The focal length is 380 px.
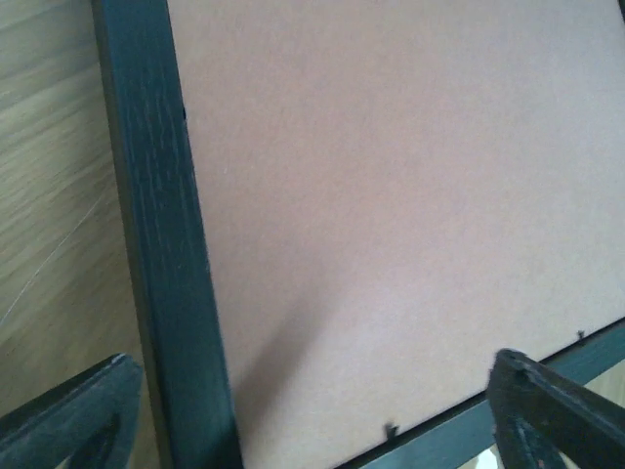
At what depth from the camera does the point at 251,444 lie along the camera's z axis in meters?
0.122

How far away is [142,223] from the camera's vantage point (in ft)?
0.349

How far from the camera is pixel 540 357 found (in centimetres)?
20.0

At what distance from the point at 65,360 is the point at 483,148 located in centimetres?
21.1

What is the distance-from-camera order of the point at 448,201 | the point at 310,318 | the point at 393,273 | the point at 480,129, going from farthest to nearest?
the point at 480,129
the point at 448,201
the point at 393,273
the point at 310,318

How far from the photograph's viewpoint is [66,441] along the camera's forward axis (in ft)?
0.225

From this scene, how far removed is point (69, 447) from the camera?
69 millimetres

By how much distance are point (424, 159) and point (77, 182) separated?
0.479ft

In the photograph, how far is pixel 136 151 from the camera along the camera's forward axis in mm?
109

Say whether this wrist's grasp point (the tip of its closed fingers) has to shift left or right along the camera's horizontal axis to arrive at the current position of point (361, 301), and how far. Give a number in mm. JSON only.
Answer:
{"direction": "right", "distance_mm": 19}

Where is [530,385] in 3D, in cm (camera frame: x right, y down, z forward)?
(4.4, 2.9, 7.6)

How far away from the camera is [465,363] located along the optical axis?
0.571ft

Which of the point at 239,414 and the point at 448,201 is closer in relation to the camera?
the point at 239,414

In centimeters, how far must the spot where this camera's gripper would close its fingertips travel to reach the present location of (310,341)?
4.4

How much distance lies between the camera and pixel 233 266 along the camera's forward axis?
130 millimetres

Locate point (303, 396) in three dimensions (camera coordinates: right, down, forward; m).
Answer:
(-0.003, 0.055, 0.134)

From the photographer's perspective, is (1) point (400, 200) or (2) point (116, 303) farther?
(1) point (400, 200)

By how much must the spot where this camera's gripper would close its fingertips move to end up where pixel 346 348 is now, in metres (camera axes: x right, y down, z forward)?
(0.013, 0.008, 0.051)

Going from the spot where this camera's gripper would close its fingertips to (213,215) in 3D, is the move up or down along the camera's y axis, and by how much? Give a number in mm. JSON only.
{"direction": "up", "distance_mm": 42}

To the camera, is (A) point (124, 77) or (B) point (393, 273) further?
(B) point (393, 273)

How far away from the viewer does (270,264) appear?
0.137m

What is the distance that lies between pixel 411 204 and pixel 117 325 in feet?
0.420

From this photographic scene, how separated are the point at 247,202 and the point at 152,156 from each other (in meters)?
0.036

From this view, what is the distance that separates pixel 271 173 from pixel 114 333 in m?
0.075

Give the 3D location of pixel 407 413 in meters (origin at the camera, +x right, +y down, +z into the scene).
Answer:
(0.039, 0.071, 0.154)

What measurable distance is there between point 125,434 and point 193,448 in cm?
2.1

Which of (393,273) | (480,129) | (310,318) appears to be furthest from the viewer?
(480,129)
